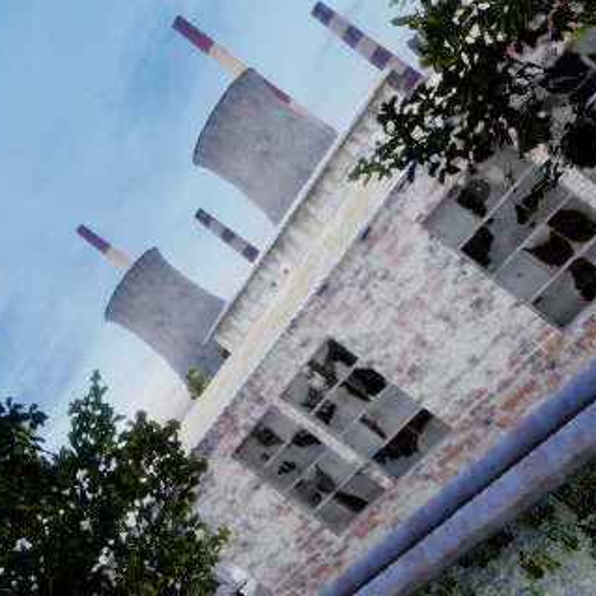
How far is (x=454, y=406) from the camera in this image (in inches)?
465

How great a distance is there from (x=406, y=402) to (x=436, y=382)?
29.3 feet

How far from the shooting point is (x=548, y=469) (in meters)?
8.28

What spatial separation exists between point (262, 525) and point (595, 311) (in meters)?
8.05

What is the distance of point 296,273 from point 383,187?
4.98 metres

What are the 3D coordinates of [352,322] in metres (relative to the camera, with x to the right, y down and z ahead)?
(0.99, 0.56, 11.77)

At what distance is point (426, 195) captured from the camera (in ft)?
36.0

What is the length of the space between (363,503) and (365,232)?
8419 millimetres

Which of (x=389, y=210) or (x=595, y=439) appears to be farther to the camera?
(x=389, y=210)

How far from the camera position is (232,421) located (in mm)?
12858

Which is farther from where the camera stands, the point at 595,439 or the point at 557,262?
the point at 557,262

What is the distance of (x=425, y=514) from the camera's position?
33.0 feet

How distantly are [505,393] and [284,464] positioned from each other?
1647 cm

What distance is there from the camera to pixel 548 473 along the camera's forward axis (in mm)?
8278

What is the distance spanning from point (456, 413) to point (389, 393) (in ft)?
37.9

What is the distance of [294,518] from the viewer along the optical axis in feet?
43.4

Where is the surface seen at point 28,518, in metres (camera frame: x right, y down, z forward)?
(-4.77, 3.89, 9.59)

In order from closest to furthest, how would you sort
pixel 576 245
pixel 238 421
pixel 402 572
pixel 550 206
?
1. pixel 402 572
2. pixel 238 421
3. pixel 576 245
4. pixel 550 206

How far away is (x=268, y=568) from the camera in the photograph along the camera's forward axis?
13776mm

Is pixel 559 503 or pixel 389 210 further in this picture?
pixel 389 210

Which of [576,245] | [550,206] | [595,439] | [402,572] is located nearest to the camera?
[595,439]

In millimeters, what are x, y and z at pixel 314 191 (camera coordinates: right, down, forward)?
(683, -5254, 33778)

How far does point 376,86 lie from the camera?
104 feet
